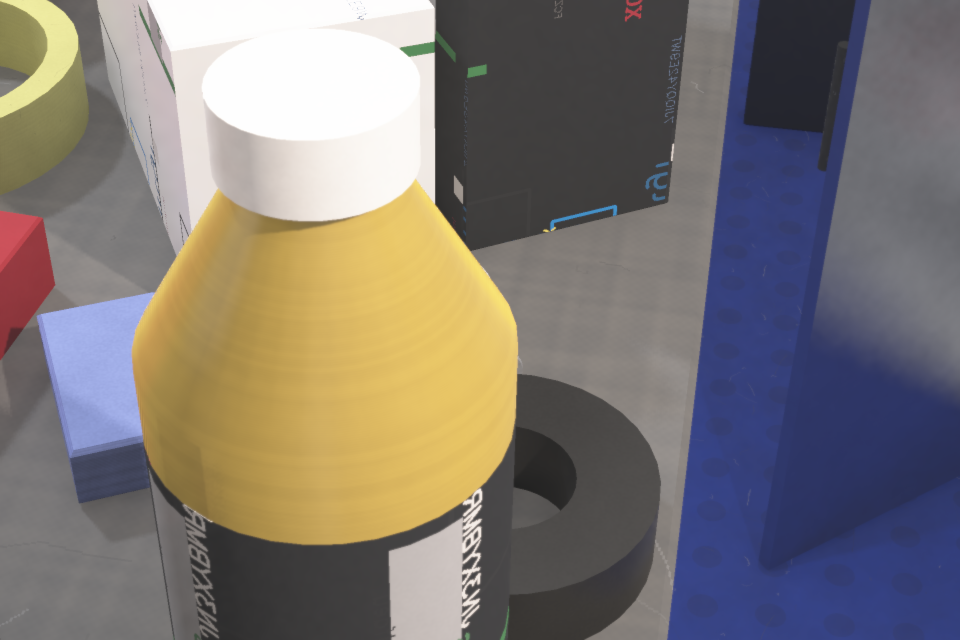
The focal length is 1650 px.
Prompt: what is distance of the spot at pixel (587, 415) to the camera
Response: The camera is separated from the spot at pixel (587, 415) by 0.372 m.

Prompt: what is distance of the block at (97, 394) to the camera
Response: The camera is separated from the block at (97, 394) by 0.379 m.

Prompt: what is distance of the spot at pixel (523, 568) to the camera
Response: The camera is separated from the spot at pixel (523, 568) by 0.335 m.

